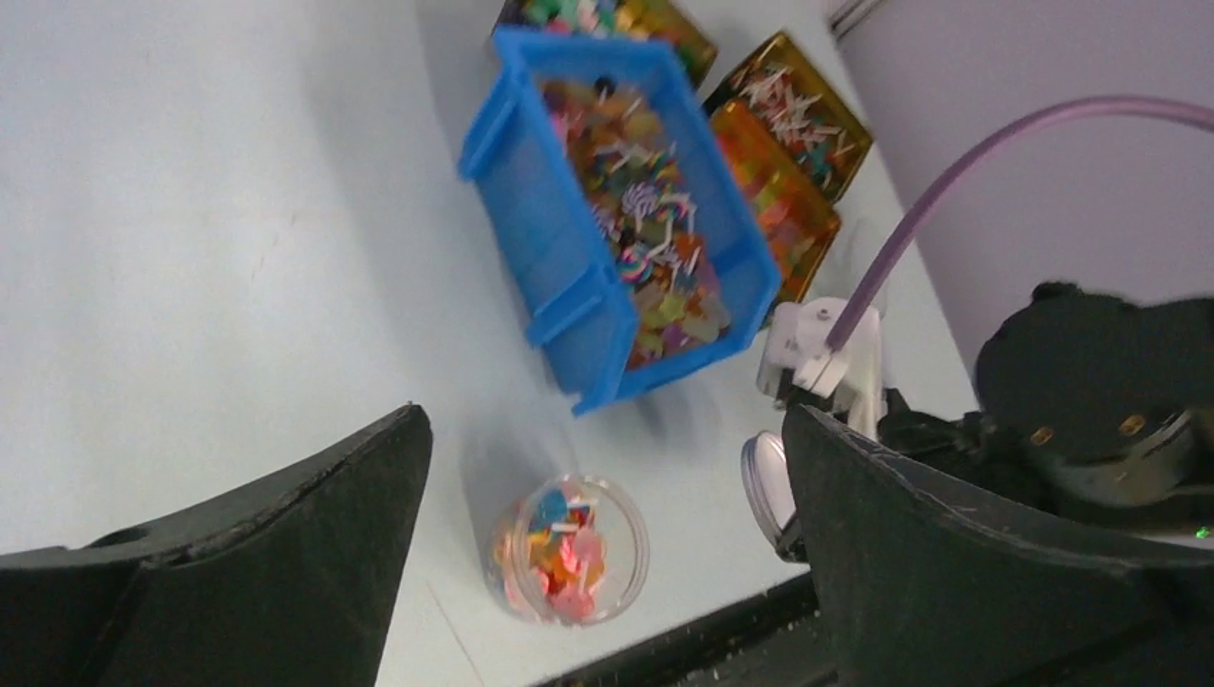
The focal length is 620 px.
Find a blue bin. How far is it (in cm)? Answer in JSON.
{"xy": [583, 325], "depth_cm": 38.9}
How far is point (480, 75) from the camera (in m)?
0.507
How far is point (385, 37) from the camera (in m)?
0.469
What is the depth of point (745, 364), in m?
0.556
